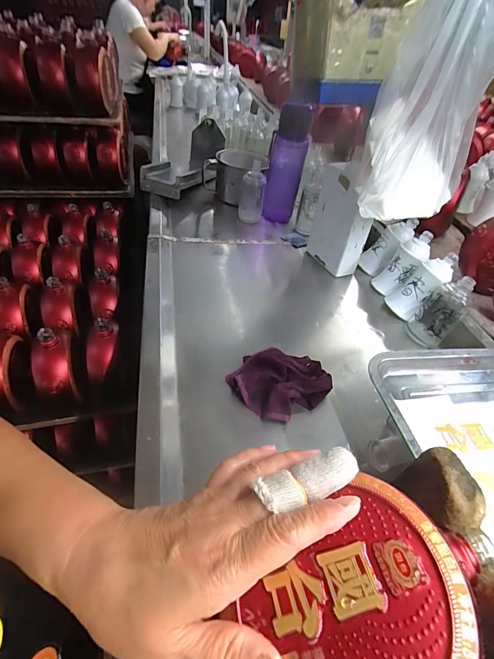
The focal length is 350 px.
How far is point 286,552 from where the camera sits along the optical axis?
0.18 metres

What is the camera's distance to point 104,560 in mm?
184

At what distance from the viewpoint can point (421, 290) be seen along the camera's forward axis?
569mm

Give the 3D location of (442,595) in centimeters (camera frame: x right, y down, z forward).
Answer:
(9.9, 13.5, 17.8)

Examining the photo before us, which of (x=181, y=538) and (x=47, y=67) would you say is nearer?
(x=181, y=538)

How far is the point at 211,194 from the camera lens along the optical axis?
0.85 metres

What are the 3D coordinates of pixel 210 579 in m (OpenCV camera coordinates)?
(-0.018, 0.122, 0.172)

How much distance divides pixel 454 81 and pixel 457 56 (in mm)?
24

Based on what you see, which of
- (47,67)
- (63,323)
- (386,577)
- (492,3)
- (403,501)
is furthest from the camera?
(47,67)

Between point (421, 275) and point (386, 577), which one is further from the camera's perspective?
point (421, 275)

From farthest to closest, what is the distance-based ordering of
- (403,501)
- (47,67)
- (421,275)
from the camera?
1. (47,67)
2. (421,275)
3. (403,501)

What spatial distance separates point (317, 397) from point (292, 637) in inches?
10.58

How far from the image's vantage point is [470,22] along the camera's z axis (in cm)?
37.7

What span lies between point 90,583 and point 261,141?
1.07 meters

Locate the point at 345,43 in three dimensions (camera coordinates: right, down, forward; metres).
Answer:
(0.134, -0.390, 0.482)

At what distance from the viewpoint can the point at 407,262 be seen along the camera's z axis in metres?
0.61

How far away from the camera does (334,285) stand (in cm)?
68.3

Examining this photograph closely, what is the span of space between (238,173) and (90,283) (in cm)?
39.2

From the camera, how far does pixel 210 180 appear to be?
3.054ft

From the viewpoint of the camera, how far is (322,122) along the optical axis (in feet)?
3.93

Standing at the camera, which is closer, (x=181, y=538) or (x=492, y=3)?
(x=181, y=538)

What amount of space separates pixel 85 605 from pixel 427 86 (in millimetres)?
586
